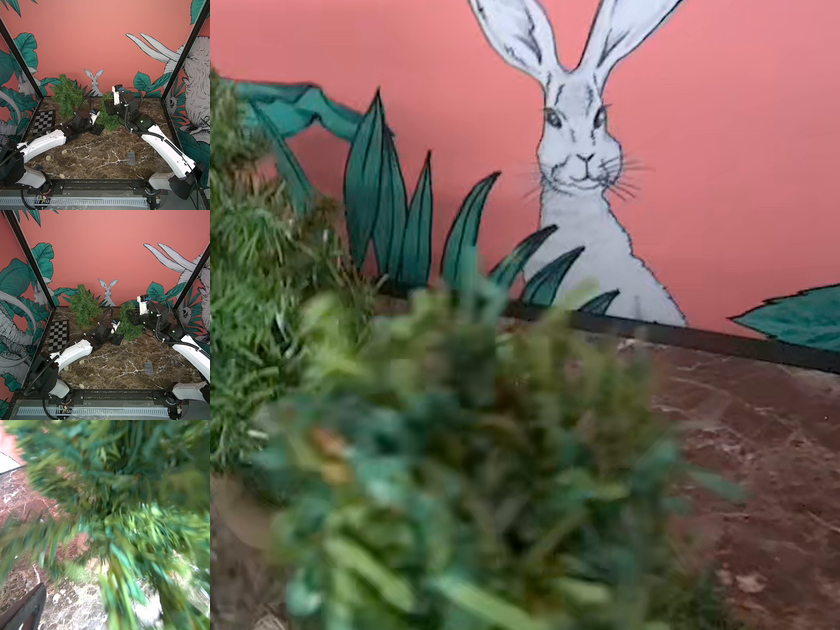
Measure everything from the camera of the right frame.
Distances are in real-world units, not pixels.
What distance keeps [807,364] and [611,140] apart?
0.699 ft

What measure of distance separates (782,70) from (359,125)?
12.72 inches

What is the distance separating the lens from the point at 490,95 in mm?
566

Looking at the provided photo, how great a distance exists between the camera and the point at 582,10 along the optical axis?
1.659ft

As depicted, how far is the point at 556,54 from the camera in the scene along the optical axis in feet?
1.741

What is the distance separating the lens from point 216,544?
53.5 centimetres

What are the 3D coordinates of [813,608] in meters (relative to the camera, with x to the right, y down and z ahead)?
(0.164, 0.163, 0.475)

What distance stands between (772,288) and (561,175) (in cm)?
18.0

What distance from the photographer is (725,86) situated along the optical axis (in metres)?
0.514

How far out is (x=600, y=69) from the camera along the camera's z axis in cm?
53.1

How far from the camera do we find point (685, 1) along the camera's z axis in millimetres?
485

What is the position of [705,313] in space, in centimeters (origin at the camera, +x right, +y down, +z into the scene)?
(14.0, 0.0, 64.7)

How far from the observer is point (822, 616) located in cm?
47.2

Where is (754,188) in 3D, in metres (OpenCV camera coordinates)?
(0.152, -0.082, 0.558)

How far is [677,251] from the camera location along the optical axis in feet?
2.017

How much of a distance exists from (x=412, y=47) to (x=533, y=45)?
95 mm
